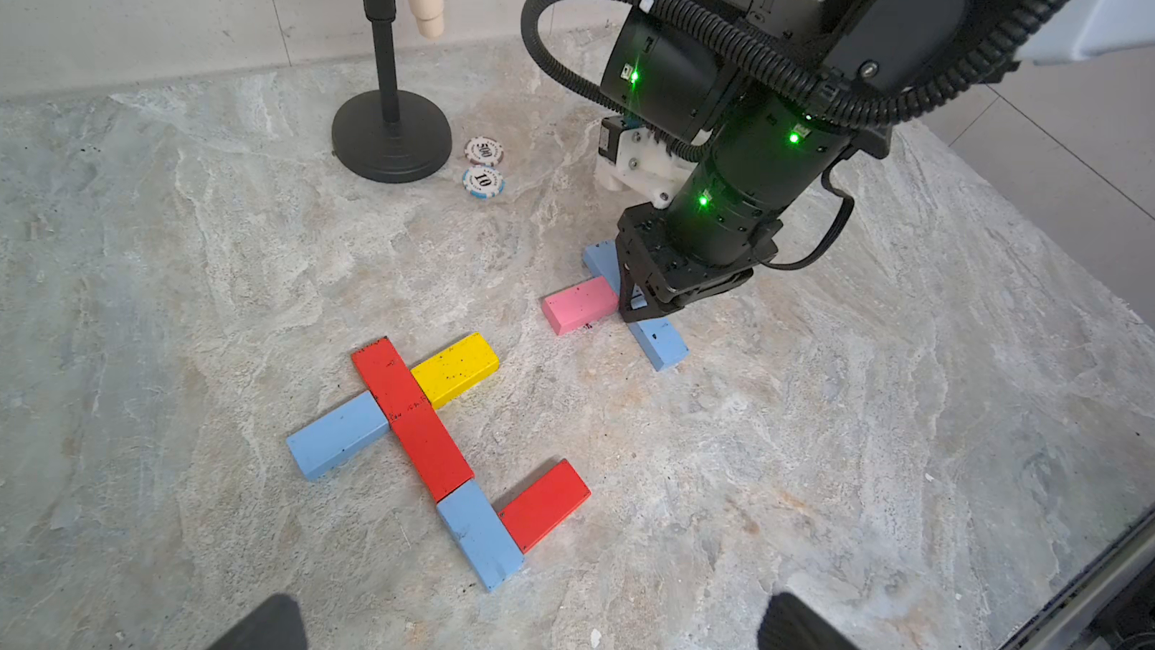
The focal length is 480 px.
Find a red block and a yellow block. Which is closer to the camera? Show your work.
Red block: pixel (555, 493), depth ≈ 32.4 cm
Yellow block: pixel (464, 361), depth ≈ 36.1 cm
Comparison: 32.4 < 36.1
Answer: red block
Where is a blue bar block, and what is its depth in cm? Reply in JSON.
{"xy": [355, 425], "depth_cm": 32.3}
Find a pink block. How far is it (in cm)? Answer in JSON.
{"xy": [588, 302], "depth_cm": 40.4}
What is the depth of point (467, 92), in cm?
53.4
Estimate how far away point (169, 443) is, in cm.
31.7
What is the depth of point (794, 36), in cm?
22.5
